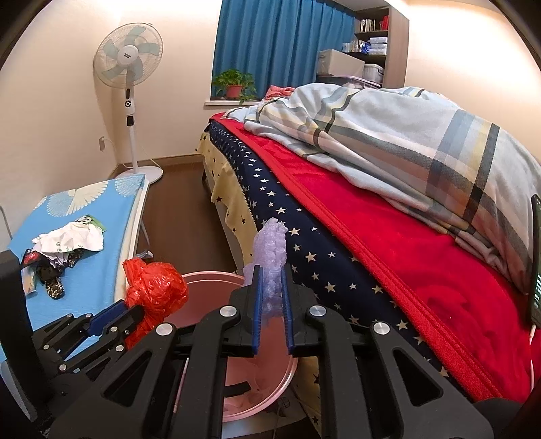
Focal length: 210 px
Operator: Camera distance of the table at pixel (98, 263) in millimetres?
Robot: I'd say 268 mm.
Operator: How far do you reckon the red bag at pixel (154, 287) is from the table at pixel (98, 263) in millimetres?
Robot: 213 mm or so.
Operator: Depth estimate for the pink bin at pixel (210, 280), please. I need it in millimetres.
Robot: Maybe 343 mm.
